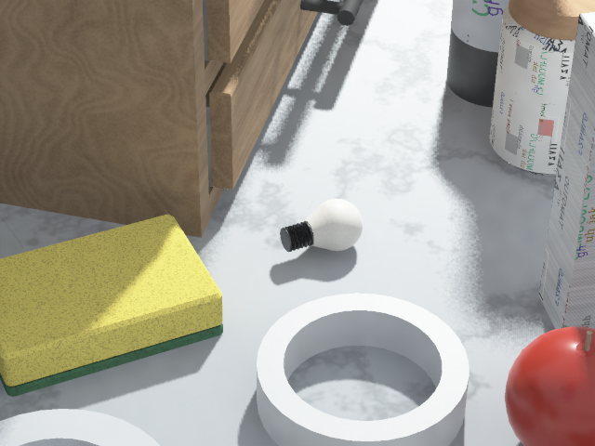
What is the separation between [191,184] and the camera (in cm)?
81.8

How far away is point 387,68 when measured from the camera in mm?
975

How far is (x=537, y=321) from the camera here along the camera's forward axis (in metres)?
0.788

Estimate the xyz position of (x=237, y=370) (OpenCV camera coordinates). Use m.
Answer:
(-0.030, 0.073, 0.758)

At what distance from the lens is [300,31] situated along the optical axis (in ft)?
3.120

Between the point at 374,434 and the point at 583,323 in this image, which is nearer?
the point at 374,434

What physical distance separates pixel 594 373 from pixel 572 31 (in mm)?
226

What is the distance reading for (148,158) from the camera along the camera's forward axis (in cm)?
81.4

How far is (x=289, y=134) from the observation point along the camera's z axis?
91.7 centimetres

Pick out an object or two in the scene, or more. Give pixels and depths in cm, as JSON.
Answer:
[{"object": "bulb", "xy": [325, 228], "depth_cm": 81.3}]

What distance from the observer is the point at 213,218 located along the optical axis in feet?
2.796

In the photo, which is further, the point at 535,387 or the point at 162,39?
the point at 162,39

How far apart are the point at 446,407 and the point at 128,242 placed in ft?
0.636

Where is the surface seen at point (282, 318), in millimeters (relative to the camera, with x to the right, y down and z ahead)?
(-8, 47, 753)

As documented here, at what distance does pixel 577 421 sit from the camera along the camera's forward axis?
2.198 feet

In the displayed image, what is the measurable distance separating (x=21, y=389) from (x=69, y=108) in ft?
0.515

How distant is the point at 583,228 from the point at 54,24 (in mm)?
284

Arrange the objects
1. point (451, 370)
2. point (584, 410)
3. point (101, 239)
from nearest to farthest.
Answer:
point (584, 410), point (451, 370), point (101, 239)
